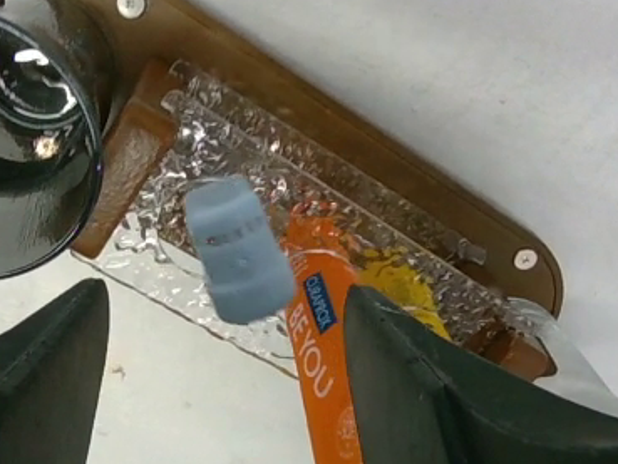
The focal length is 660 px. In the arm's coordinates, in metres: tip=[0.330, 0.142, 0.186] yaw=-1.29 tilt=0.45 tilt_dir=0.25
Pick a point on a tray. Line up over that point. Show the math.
Tray: at (166, 24)
Spot straight below the gripper: (222, 162)
Offset right in the image ≈ -0.024 m
Offset up in the image ≈ 0.037 m
Image right, in the arm's axes = (cos(yaw), sin(yaw)) = (cos(-1.29), sin(-1.29)) = (0.277, -0.961)
Image up, in the arm's axes = (-sin(yaw), cos(yaw)) = (0.961, 0.277)
Move = offset right × image right + offset up × image up = -0.024 × (0.277, -0.961) + 0.037 × (0.961, 0.277) = (0.029, 0.033) m
New position = tip + move = (0.330, 0.142) + (0.029, 0.033) = (0.359, 0.175) m
Distance to move = √(0.029² + 0.033²) = 0.044 m
Lined up before moving (within 0.02 m)? 0.044 ≥ 0.02, so no
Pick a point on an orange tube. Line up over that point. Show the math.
Orange tube: at (320, 382)
Spot straight below the gripper: (222, 162)
Offset right in the image ≈ 0.030 m
Offset up in the image ≈ -0.054 m
Image right, in the arm's axes = (cos(yaw), sin(yaw)) = (cos(-1.29), sin(-1.29)) = (0.277, -0.961)
Image up, in the arm's axes = (-sin(yaw), cos(yaw)) = (0.961, 0.277)
Move = offset right × image right + offset up × image up = 0.030 × (0.277, -0.961) + (-0.054) × (0.961, 0.277) = (-0.044, -0.044) m
New position = tip + move = (0.330, 0.142) + (-0.044, -0.044) = (0.286, 0.098) m
Distance to move = √((-0.044)² + (-0.044)²) = 0.062 m
Lined up before moving (within 0.02 m)? 0.062 ≥ 0.02, so no
